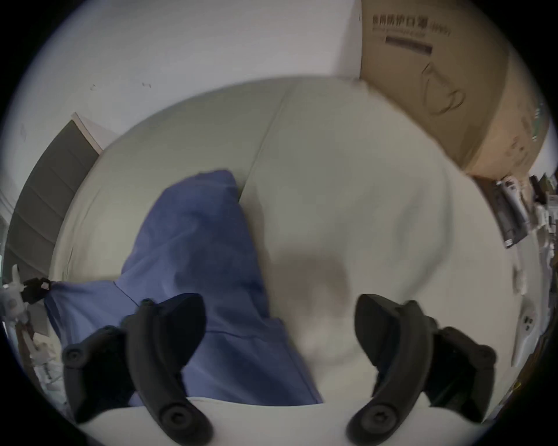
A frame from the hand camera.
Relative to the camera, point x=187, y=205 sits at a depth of 14.5 cm.
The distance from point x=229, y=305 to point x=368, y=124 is 32.9 cm.
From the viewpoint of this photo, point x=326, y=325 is 10.2 cm away.
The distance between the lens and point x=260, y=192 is 16.9 cm.
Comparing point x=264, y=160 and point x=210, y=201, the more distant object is point x=264, y=160.
